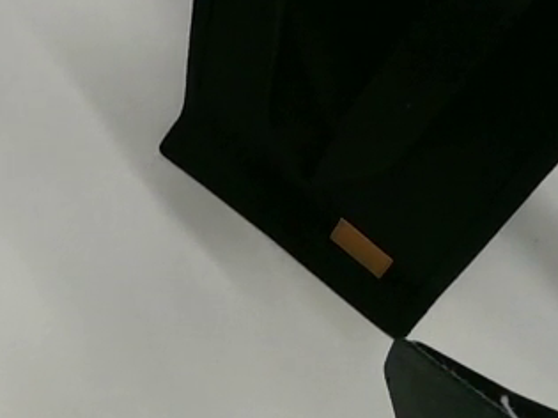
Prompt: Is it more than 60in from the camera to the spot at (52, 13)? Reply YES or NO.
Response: NO.

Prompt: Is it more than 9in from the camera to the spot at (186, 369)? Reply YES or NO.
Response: YES.

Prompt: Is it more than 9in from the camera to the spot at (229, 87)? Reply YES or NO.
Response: YES.

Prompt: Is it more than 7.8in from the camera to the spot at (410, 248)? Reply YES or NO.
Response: YES.

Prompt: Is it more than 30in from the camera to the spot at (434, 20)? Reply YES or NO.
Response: NO.

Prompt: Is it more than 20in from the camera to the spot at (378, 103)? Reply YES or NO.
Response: NO.

